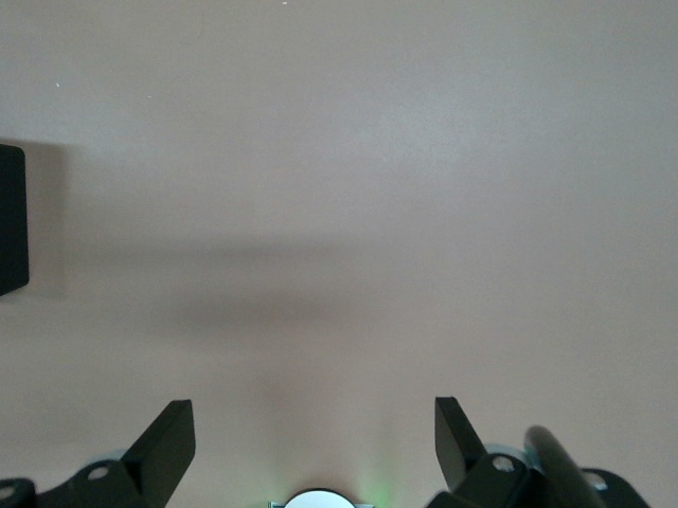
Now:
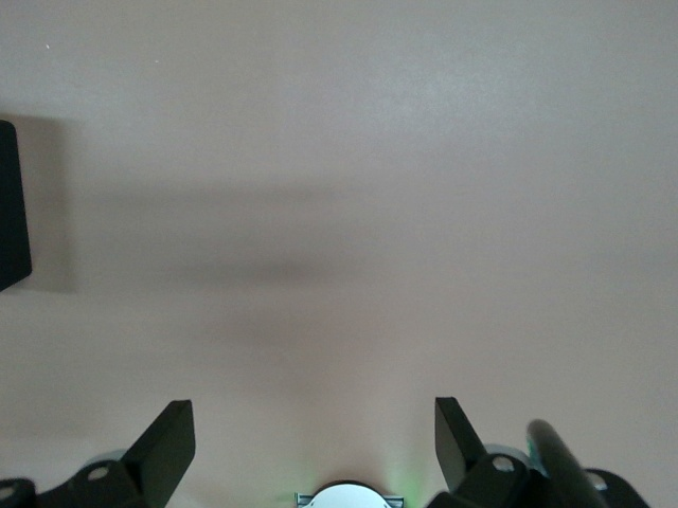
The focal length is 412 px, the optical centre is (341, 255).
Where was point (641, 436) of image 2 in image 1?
[600, 441]
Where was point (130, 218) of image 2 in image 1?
[121, 232]
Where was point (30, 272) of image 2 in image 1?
[27, 281]
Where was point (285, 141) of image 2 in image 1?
[259, 162]
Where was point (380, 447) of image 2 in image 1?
[351, 453]
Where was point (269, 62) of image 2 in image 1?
[246, 96]
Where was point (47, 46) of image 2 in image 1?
[57, 83]
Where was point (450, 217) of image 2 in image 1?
[408, 230]
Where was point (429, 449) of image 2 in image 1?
[398, 455]
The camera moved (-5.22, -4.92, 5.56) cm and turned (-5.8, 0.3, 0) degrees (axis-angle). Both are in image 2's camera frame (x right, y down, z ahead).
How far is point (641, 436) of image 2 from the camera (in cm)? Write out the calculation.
Match in image 1: (600, 441)
Lens distortion: small
Without the rotation = (600, 441) rotated by (5.8, -0.3, 0) degrees = (587, 392)
Disparity in x = 587 - 641 = -54 px
Pixels from centre = 587 - 341 = 246 px
Depth = (focal length * move right - pixels from centre * move ahead) / disparity = (412 * (-5.22) - 246 * 5.56) / (-54) = (-2150.64 - 1367.76) / (-54) = -3518.4 / (-54) = 65.2 cm
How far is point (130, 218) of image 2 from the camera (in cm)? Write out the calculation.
Match in image 1: (121, 232)
Lens distortion: small
Without the rotation = (121, 232) rotated by (5.8, -0.3, 0) degrees = (116, 190)
Disparity in y = 190 - 218 = -28 px
Pixels from centre = 190 - 255 = -65 px
Depth = (focal length * move down - pixels from centre * move ahead) / disparity = (412 * (-4.92) - (-65) * 5.56) / (-28) = (-2027.04 - (-361.4)) / (-28) = -1665.64 / (-28) = 59.5 cm
